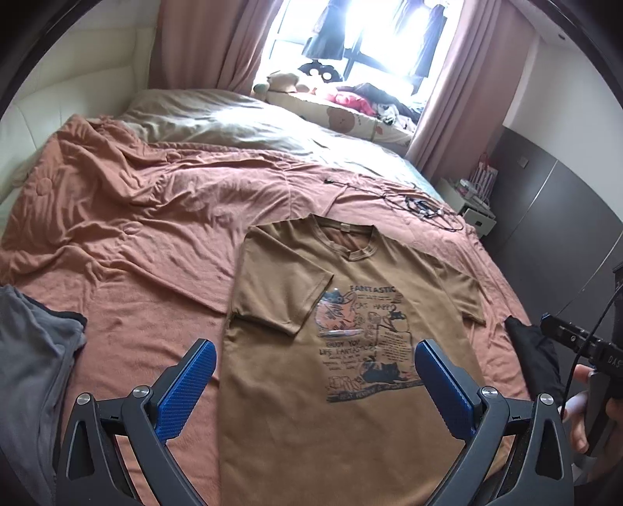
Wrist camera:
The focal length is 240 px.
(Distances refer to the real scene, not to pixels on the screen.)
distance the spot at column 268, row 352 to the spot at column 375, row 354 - 18.8 cm
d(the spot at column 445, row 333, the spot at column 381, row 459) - 32.4 cm
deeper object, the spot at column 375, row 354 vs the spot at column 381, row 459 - The spot at column 375, row 354
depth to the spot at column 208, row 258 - 46.7 cm
